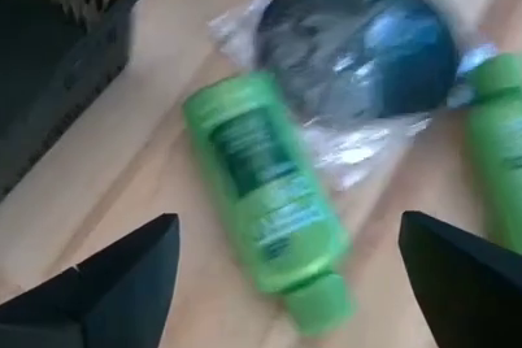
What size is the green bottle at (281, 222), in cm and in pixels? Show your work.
Real span ~ 10.0 cm
Endpoints: (217, 83), (330, 327)
Apparent span = sqrt((330 - 217)**2 + (327 - 83)**2) = 269 px
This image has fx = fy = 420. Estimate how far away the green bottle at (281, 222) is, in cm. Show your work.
Depth = focal length * real span / apparent span = 420 * 10.0 / 269 = 15.6 cm
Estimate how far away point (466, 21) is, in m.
0.213
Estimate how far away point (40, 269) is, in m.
0.163
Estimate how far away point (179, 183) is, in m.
0.178
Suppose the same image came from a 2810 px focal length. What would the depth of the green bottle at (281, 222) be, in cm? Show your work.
Depth = focal length * real span / apparent span = 2810 * 10.0 / 269 = 104.5 cm
